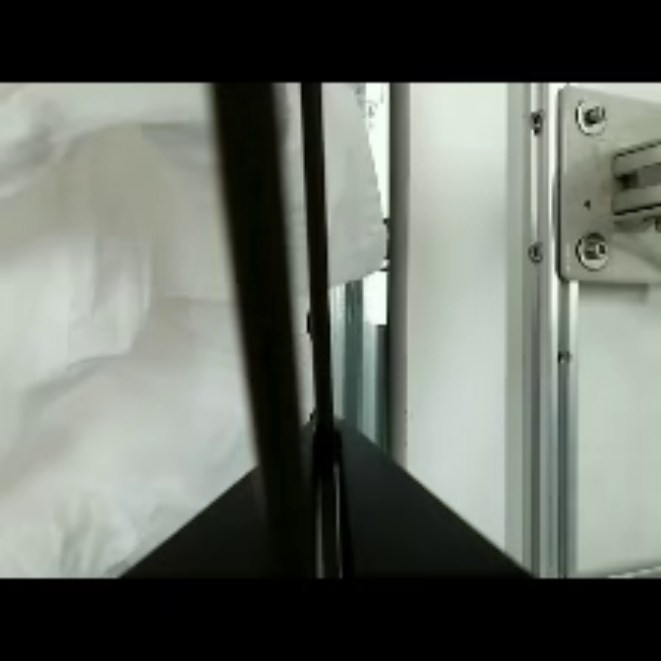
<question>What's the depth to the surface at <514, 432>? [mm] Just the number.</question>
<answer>364</answer>
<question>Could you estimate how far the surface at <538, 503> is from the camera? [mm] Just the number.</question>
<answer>369</answer>
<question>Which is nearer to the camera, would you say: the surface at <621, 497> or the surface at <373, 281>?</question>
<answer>surface at <373, 281></answer>
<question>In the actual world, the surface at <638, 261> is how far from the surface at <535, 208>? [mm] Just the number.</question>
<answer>58</answer>
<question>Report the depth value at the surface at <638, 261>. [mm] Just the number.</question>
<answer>357</answer>
